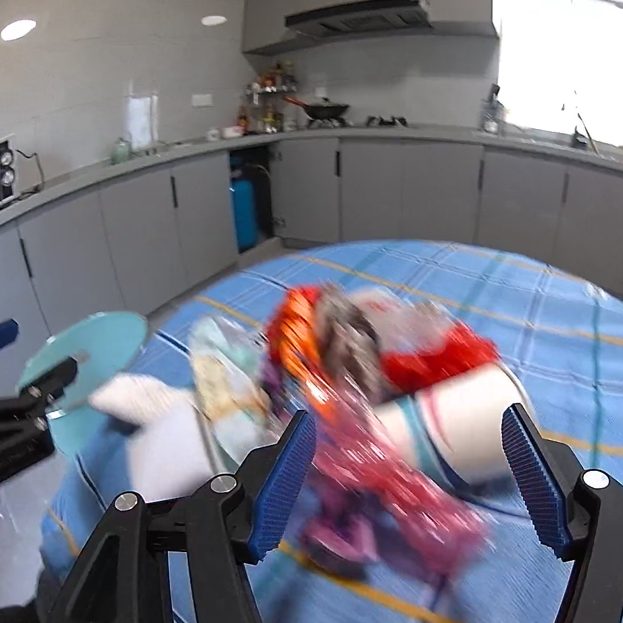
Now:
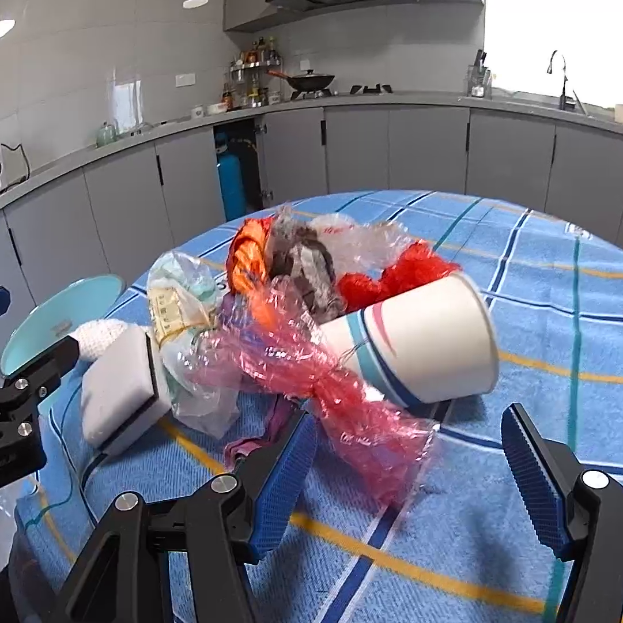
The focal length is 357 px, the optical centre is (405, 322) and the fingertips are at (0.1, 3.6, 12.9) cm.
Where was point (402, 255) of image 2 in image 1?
[445, 338]
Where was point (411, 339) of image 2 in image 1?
[459, 427]
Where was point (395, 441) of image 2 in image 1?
[444, 516]
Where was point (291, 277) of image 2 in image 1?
[342, 361]
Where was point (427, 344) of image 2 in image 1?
[474, 431]
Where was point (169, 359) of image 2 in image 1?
[226, 441]
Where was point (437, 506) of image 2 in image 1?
[480, 573]
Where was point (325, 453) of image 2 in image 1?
[385, 529]
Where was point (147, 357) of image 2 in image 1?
[201, 436]
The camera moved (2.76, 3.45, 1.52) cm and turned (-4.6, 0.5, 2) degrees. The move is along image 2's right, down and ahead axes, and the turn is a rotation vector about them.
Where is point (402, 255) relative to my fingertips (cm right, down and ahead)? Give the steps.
Match in image 1: (445, 338)
Lens distortion: small
With the camera's turn undone = (445, 338) rotated by (4.6, -0.5, -2) degrees = (442, 308)
Parallax in y = 308 - 255 = 53 px
Pixels from centre = 308 - 322 = -14 px
Depth = (focal length × move down - pixels from centre × move ahead) / parallax = (357 × 3.45 - (-14) × 1.52) / 53 = (1231.65 - (-21.28)) / 53 = 1252.93 / 53 = 23.6 cm
Right of the camera = (x - centre x) × depth / focal length = (402 - 405) × 23.6 / 357 = -0.2 cm
Down from the camera = (y - centre y) × depth / focal length = (255 - 322) × 23.6 / 357 = -4.4 cm
Offset = (right, down, depth) - fingertips = (-0.2, -4.4, 23.6) - (0.1, 3.6, 12.9) = (-0.3, -8.0, 10.7) cm
Between the fingers? no
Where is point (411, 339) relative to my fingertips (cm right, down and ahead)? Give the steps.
Match in image 1: (459, 427)
Lens distortion: too large to triangulate
Estimated depth ≈ 17.3 cm
Right of the camera = (x - centre x) × depth / focal length = (411 - 405) × 17.3 / 357 = 0.3 cm
Down from the camera = (y - centre y) × depth / focal length = (339 - 322) × 17.3 / 357 = 0.8 cm
Offset = (right, down, depth) - fingertips = (0.3, 0.8, 17.3) - (0.1, 3.6, 12.9) = (0.2, -2.8, 4.4) cm
Between the fingers? no
